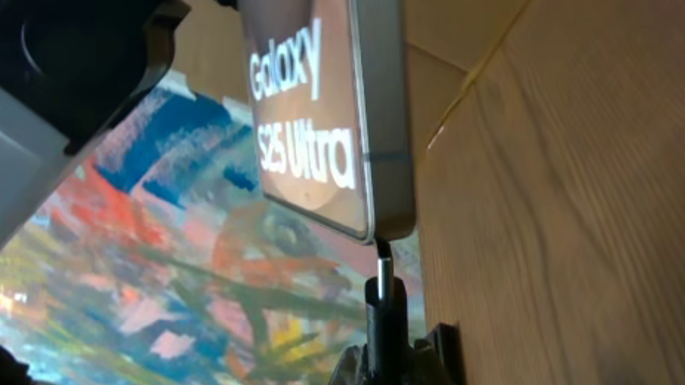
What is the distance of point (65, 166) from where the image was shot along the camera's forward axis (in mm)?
234

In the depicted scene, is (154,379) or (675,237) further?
(154,379)

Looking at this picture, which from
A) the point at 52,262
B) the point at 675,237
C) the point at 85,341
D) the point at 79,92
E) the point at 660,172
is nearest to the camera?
the point at 79,92

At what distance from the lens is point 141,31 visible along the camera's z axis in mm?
209

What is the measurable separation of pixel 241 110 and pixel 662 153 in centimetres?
62.9

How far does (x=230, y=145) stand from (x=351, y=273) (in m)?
0.396

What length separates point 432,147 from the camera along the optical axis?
788 millimetres

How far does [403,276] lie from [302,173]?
38.28 inches

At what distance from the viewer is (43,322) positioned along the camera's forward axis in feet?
4.153

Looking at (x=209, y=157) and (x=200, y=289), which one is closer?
(x=209, y=157)

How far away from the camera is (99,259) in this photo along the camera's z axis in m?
1.093

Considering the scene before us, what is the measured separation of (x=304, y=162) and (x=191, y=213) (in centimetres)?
92.6

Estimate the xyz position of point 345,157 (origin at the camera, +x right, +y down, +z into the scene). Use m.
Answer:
(0.001, -0.006, 0.080)

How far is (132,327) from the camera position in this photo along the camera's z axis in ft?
4.141

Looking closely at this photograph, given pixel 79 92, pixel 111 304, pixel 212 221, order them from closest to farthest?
pixel 79 92
pixel 212 221
pixel 111 304

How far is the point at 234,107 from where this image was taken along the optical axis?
2.651 ft

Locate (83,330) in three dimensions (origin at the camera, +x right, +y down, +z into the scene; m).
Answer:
(-0.674, 0.363, 1.285)

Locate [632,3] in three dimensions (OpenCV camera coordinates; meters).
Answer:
(0.269, -0.175, 0.430)

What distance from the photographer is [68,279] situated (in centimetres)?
114.5

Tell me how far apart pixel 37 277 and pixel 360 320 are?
2.492 feet

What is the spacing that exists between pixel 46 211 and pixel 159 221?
226mm

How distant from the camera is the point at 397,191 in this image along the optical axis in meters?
0.074

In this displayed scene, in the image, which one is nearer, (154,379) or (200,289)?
(200,289)
